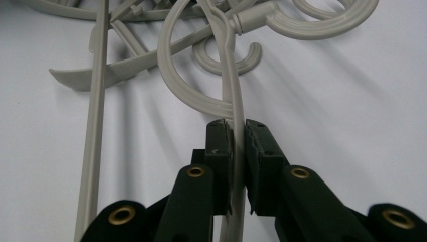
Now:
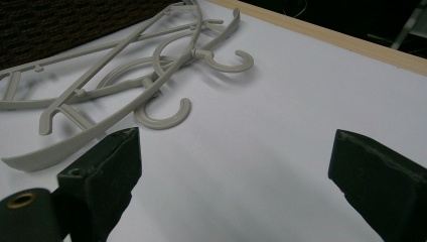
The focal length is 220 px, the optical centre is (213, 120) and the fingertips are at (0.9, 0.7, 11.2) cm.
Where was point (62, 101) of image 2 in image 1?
[116, 16]
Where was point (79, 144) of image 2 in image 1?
[128, 72]
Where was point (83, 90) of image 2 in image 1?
[140, 7]
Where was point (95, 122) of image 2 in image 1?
[148, 49]
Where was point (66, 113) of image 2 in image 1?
[119, 32]
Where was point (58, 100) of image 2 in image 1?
[112, 14]
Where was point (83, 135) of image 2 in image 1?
[133, 62]
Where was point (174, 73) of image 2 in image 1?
[249, 7]
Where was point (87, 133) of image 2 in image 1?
[138, 61]
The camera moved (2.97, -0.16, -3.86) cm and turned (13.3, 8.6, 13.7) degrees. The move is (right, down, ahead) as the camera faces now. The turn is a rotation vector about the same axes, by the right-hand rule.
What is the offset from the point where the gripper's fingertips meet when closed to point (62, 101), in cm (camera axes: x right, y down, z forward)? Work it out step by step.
Match in image 1: (116, 16)
Lens distortion: small
Corrected for the turn = (116, 16) rotated by (-13.3, -8.6, -13.7) degrees = (65, 96)
Disparity in y = 96 - 101 = -5 px, too small to triangulate
Depth by eye ~ 23.5 cm
Right of the camera = (x - centre x) * depth / focal length = (62 - 213) * 23.5 / 220 = -16.1 cm
Down from the camera = (y - centre y) * depth / focal length = (101 - 120) * 23.5 / 220 = -2.0 cm
From the fingertips = (right, down, depth) - fingertips = (-16.1, -2.0, 23.5) - (0.9, 0.7, 11.2) = (-17.0, -2.7, 12.3) cm
Between the fingers? no
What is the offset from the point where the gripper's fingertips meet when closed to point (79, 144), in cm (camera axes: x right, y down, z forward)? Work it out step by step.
Match in image 1: (128, 72)
Lens distortion: small
Corrected for the turn = (128, 72) rotated by (-13.3, -8.6, -13.7) degrees = (85, 149)
Disparity in x = 85 - 79 = 6 px, too small to triangulate
Depth by eye ~ 21.1 cm
Right of the camera = (x - centre x) * depth / focal length = (79 - 213) * 21.1 / 220 = -12.9 cm
Down from the camera = (y - centre y) * depth / focal length = (144 - 120) * 21.1 / 220 = 2.3 cm
From the fingertips = (right, down, depth) - fingertips = (-12.9, 2.3, 21.1) - (0.9, 0.7, 11.2) = (-13.8, 1.6, 9.9) cm
Between the fingers? no
